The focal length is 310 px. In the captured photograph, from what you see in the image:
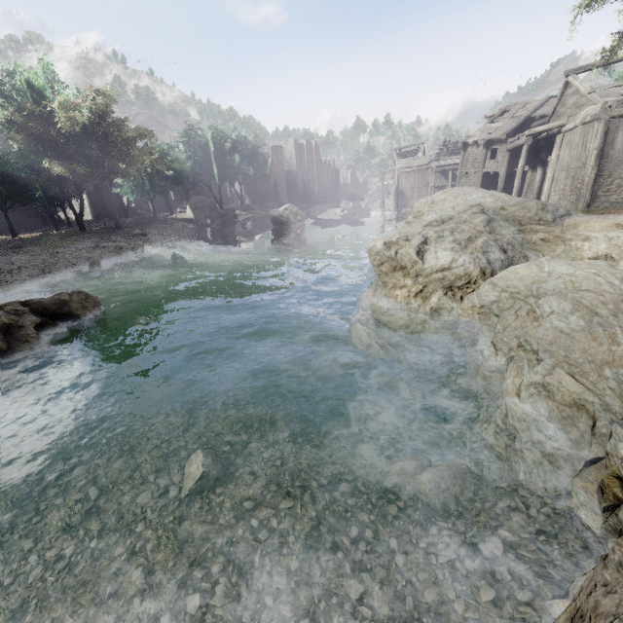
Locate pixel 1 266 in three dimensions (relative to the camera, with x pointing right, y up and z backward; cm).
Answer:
(-1676, 245, -1684)

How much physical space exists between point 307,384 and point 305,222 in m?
30.9

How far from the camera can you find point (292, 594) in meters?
3.79

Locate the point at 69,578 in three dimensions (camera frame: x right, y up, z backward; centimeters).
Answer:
(-325, -359, -418)

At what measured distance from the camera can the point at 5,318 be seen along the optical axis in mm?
8258

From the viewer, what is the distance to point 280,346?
10797mm

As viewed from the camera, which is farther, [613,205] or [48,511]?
[613,205]

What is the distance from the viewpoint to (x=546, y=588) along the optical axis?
3408 millimetres

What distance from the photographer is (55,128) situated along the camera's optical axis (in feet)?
78.7

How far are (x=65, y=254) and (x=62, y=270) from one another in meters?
3.25

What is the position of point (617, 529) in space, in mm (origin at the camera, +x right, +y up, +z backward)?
(3271, -2324, -3328)

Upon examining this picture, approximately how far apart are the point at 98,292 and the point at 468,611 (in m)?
18.5

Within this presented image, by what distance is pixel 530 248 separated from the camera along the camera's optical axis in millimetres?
10617

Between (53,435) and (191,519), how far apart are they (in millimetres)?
4514

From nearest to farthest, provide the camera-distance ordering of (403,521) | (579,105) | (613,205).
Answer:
1. (403,521)
2. (613,205)
3. (579,105)

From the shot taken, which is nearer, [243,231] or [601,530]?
[601,530]

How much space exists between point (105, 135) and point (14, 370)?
87.3ft

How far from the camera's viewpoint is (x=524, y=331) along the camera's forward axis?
21.7ft

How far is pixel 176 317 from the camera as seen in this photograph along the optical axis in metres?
13.5

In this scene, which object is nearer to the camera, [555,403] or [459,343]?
[555,403]

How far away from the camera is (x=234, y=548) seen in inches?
172

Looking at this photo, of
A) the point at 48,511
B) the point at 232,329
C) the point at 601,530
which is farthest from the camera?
the point at 232,329

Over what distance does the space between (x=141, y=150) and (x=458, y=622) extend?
3245 centimetres
